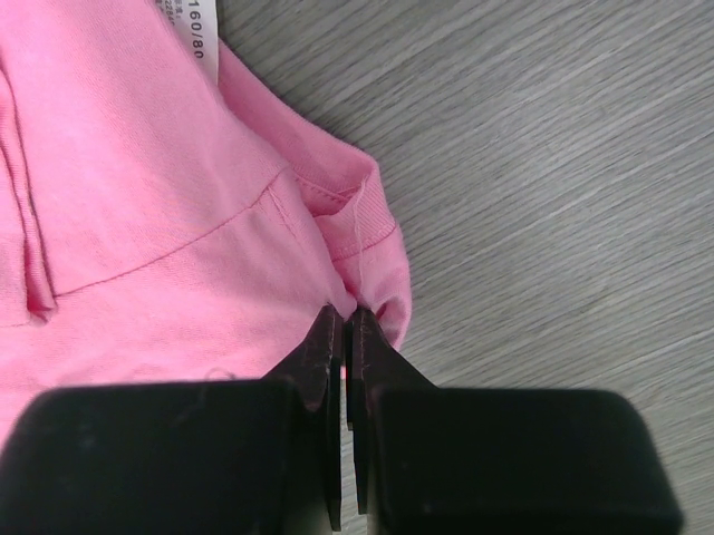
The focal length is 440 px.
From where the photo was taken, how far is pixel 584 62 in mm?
122

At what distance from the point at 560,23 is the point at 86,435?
0.140 m

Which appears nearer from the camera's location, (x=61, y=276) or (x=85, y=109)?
(x=85, y=109)

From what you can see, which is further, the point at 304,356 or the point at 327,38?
the point at 327,38

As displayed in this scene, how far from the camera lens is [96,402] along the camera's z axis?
3.4cm

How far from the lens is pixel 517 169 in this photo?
0.440ft

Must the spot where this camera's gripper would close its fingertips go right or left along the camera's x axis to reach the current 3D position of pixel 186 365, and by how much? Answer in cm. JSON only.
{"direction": "left", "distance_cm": 6.0}

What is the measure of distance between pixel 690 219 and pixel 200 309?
0.531 feet

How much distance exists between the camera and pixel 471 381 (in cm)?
16.4

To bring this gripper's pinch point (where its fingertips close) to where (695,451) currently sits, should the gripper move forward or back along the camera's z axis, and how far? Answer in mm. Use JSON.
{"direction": "forward", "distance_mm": 24}

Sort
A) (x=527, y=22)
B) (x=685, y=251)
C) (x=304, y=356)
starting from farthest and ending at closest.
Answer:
(x=685, y=251) → (x=527, y=22) → (x=304, y=356)

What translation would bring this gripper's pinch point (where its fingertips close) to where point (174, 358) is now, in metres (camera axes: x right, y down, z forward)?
(-0.064, 0.015, 0.008)

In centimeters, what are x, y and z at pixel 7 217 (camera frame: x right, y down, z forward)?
(-11.1, -1.5, 13.6)

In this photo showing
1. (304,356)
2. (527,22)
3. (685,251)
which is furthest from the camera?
(685,251)

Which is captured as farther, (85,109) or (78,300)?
(78,300)

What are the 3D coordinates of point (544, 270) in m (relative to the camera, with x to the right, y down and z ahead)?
(0.063, 0.001, 0.146)

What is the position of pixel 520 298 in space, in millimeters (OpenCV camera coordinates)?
(56, 11, 150)

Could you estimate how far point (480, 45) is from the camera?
122mm

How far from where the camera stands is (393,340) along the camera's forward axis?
0.149 m

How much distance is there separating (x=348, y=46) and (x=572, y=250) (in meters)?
0.095

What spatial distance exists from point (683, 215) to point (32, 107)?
0.201 metres

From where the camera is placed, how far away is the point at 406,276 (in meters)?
0.143

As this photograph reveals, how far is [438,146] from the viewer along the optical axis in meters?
0.132

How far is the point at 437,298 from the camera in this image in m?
0.152

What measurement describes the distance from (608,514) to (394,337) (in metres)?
0.121

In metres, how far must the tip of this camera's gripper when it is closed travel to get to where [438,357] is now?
0.037

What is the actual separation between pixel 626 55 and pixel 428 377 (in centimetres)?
12.0
